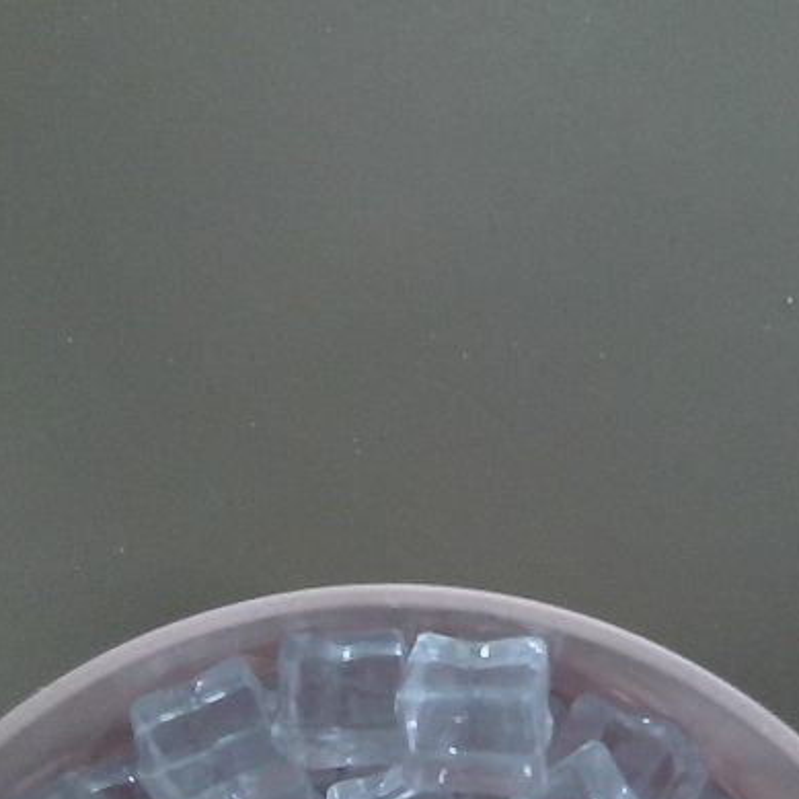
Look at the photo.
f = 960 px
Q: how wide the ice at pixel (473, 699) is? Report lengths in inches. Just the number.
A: 1.0
